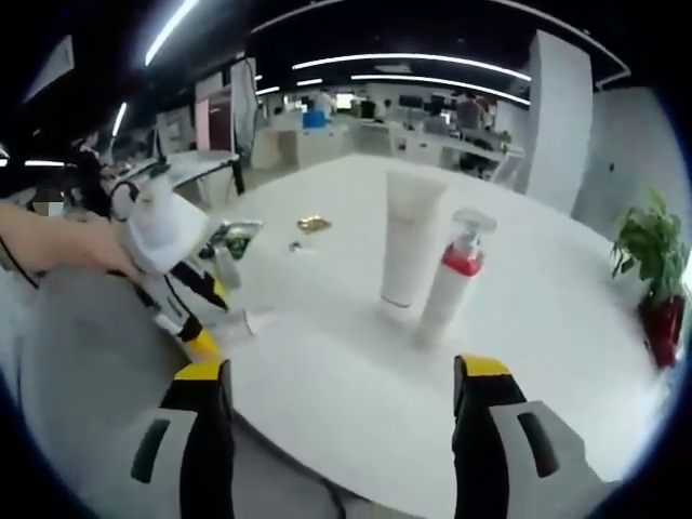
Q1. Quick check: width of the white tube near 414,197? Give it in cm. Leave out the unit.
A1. 5.0

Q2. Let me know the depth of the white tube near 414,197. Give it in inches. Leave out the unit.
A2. 8.0

